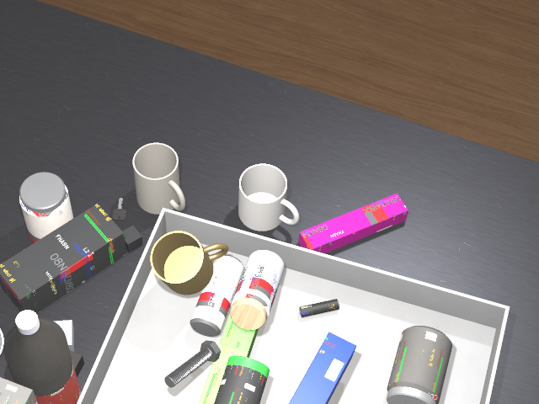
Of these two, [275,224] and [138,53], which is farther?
[138,53]

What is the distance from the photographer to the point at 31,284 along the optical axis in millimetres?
1768

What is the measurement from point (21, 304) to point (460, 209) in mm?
787

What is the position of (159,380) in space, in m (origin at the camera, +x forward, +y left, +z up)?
(1.759, 0.177, -0.288)

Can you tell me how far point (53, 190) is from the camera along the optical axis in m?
1.803

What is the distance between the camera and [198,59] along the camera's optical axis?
7.010ft

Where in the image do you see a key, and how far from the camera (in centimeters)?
[120,212], 193.2 centimeters

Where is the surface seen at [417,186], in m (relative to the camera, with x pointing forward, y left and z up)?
(1.990, -0.270, 0.028)

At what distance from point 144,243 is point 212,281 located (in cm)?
16.8

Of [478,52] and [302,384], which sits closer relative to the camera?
[302,384]

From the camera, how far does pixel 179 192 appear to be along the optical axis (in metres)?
1.859

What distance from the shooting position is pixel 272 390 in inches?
69.19

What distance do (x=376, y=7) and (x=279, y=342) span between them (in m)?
1.506

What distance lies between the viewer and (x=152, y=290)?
6.064 feet

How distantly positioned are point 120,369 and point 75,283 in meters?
0.175

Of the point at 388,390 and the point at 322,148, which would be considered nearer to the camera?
the point at 388,390

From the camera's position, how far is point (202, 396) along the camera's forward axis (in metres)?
1.707

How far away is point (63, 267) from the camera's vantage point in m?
1.788

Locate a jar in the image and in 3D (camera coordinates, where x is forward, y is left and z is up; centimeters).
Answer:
(257,289), at (173.7, 1.9, -14.0)
